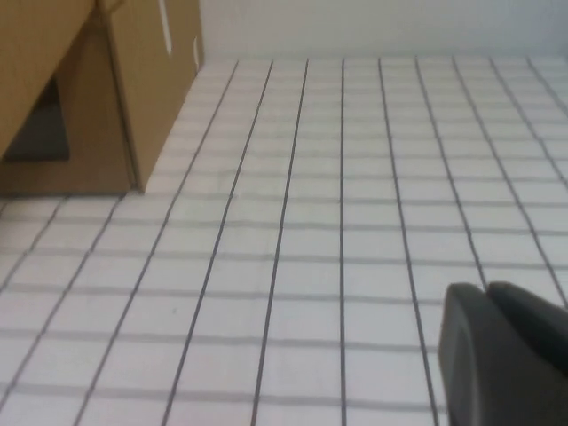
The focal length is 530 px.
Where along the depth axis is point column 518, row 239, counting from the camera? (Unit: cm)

40.5 cm

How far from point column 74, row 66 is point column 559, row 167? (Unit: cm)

42.2 cm

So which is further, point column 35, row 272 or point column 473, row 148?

point column 473, row 148

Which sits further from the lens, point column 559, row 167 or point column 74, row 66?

point column 559, row 167

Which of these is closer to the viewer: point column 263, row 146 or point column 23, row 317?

point column 23, row 317

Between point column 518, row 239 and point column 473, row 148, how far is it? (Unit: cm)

14.6 cm

